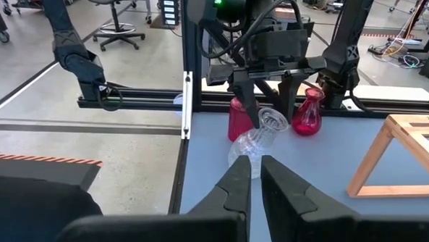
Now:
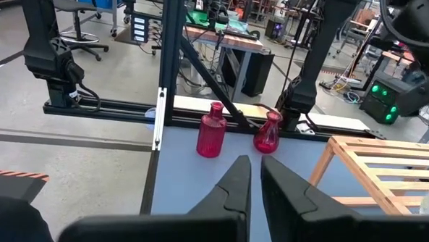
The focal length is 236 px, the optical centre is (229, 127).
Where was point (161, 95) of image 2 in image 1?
[187, 79]
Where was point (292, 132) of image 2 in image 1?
[337, 110]
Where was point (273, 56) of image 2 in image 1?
[312, 24]
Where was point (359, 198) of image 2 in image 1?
[425, 187]
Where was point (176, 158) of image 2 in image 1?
[206, 146]
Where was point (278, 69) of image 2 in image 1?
[320, 39]
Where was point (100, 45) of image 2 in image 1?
[136, 33]
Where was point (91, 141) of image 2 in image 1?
[135, 128]
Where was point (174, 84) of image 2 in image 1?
[200, 67]
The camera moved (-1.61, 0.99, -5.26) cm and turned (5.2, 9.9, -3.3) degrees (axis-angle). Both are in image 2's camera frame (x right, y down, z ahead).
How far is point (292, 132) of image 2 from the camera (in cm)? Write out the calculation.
In image 1: (337, 110)
Lens distortion: small
Corrected for the turn = (337, 110) rotated by (-5.2, -9.9, 3.3) degrees = (291, 137)
Shift in y = 137 − 132 = 5 px, too small to triangulate
Estimated depth ≈ 70.8 cm
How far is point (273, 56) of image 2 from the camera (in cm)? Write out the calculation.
In image 1: (312, 24)
Lens distortion: small
Corrected for the turn = (312, 24) rotated by (-5.2, -9.9, 3.3) degrees = (271, 56)
Shift in x = 271 − 273 = -2 px, too small to triangulate
Estimated depth ≈ 255.9 cm
